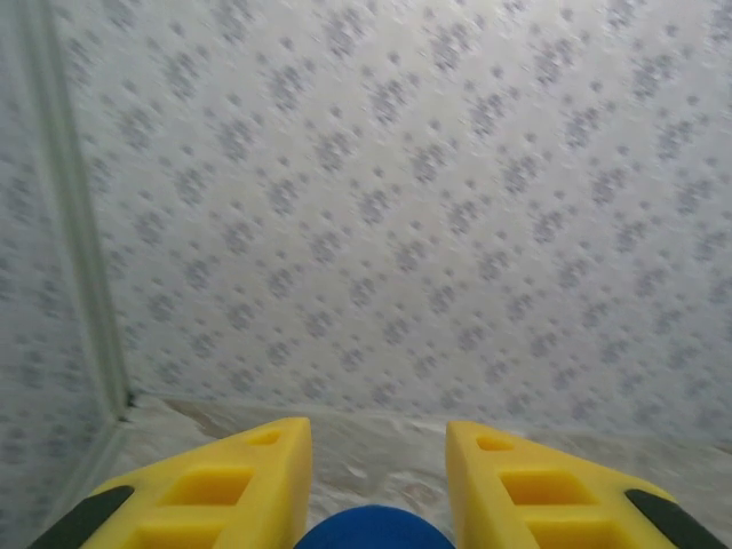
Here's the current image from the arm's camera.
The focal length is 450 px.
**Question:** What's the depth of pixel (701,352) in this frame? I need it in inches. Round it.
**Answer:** Its depth is about 28 in.

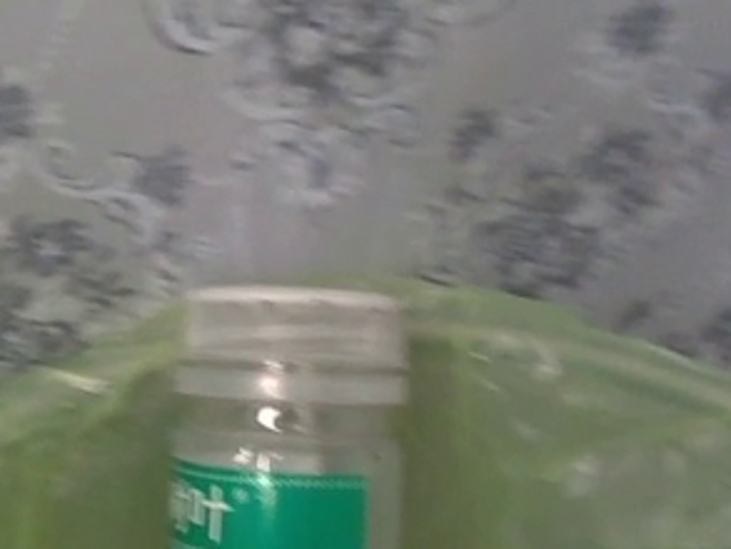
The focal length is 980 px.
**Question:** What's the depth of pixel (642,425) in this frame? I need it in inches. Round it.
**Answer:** Its depth is about 8 in.

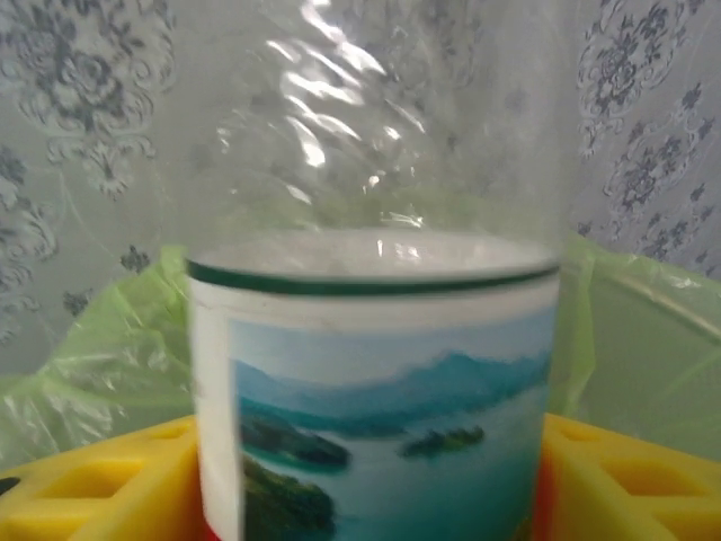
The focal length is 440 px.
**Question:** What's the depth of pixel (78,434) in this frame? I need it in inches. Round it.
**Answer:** Its depth is about 5 in.

